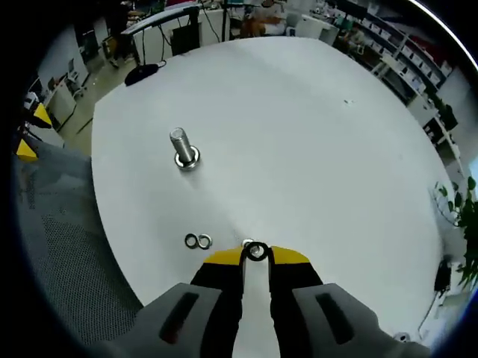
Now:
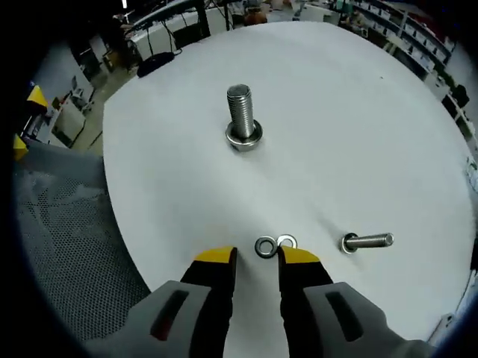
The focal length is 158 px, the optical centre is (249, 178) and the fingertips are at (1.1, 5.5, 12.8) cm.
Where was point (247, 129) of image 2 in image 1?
[188, 156]
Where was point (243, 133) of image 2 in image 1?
[186, 159]
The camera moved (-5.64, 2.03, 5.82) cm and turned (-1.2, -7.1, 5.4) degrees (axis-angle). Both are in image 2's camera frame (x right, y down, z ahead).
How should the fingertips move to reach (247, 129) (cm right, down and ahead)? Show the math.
Same point in image 1: (188, 156)
Lens distortion: too large to triangulate
Depth by eye ≈ 14.4 cm
Right of the camera ≈ -0.2 cm
Down from the camera ≈ -4.7 cm
Offset = (right, down, depth) - fingertips = (-0.2, -4.7, 14.4) - (1.1, 5.5, 12.8) = (-1.3, -10.2, 1.6) cm
If I closed now, would that point be between the fingertips? no
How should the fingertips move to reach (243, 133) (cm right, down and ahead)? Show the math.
Same point in image 1: (186, 159)
Lens distortion: too large to triangulate
Depth by eye ≈ 14.8 cm
Right of the camera = (x - centre x) * depth / focal length = (243 - 249) * 14.8 / 158 = -0.6 cm
Down from the camera = (y - centre y) * depth / focal length = (133 - 178) * 14.8 / 158 = -4.2 cm
Offset = (right, down, depth) - fingertips = (-0.6, -4.2, 14.8) - (1.1, 5.5, 12.8) = (-1.7, -9.7, 2.0) cm
If I closed now, would that point be between the fingertips? no
